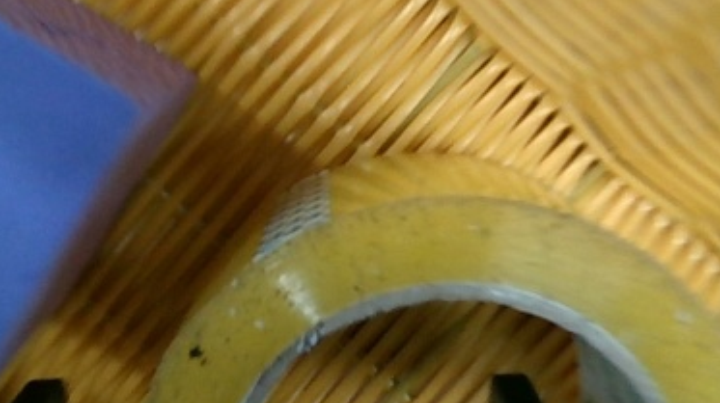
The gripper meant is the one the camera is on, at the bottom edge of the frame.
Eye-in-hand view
Q1. How far off is the tape from the fingertips in each gripper direction?
[A] 2 cm to the left, then 5 cm up, then 4 cm back
[B] 2 cm to the right, then 5 cm up, then 4 cm back
[C] 2 cm to the right, then 5 cm down, then 4 cm back
[D] 2 cm to the left, then 5 cm down, then 4 cm back
A1. [B] 2 cm to the right, then 5 cm up, then 4 cm back

